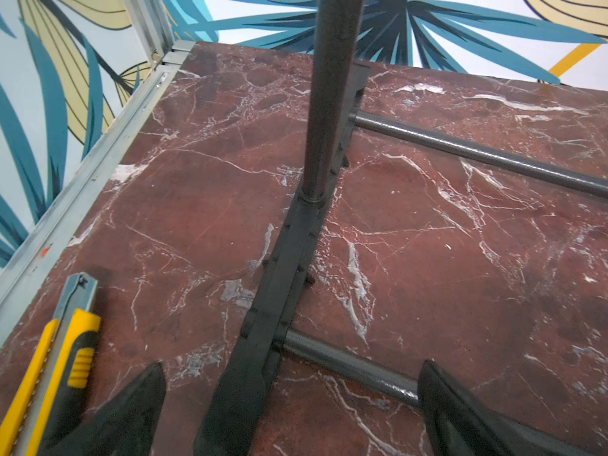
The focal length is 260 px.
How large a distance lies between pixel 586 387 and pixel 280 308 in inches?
7.61

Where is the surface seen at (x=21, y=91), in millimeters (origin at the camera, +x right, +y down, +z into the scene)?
(-251, -113, 213)

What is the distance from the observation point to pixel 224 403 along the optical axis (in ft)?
0.409

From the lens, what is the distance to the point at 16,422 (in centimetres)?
12.3

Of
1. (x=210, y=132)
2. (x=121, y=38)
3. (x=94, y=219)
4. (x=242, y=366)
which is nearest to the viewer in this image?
(x=242, y=366)

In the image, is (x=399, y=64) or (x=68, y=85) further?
(x=399, y=64)

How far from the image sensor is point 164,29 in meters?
0.331

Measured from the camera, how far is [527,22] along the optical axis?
290mm

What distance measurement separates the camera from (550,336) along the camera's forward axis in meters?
0.178

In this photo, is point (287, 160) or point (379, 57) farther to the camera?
point (379, 57)

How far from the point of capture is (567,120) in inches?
11.20

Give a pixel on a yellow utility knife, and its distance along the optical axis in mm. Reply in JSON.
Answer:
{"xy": [57, 355], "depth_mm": 140}

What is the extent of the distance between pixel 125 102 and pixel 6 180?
0.166 metres

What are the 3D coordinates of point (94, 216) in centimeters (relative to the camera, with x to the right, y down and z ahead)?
(-17.0, -0.9, 19.9)

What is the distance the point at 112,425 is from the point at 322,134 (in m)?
0.130

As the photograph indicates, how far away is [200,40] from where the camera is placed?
13.72 inches

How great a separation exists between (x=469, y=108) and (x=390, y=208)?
0.165 meters

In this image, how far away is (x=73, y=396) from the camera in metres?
0.135
